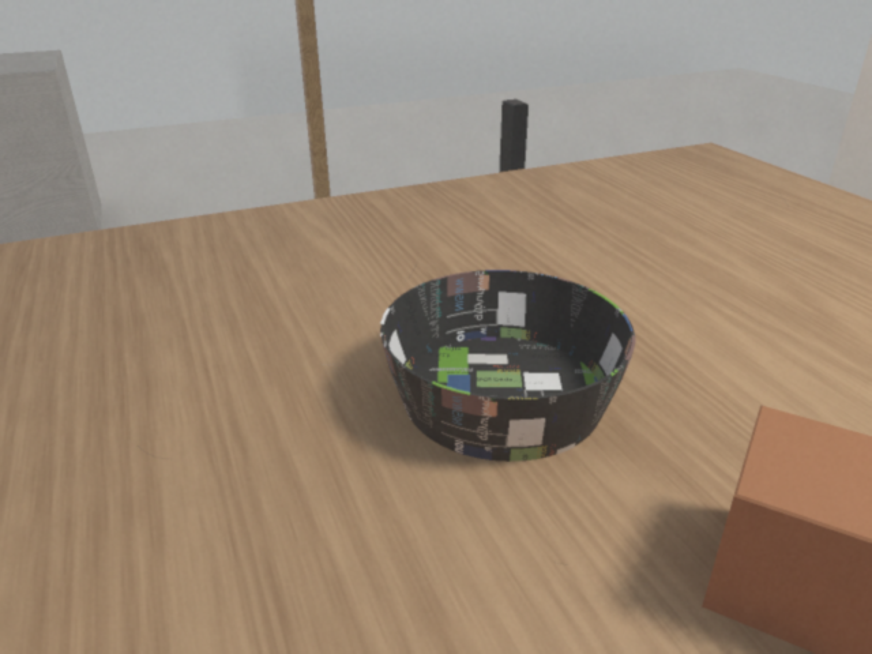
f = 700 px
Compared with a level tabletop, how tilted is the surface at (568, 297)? 79°.
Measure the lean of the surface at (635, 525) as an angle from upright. 90°.
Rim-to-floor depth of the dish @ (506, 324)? 3cm.
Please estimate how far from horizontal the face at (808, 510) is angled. 1°.
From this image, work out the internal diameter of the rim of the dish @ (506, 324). 10cm.
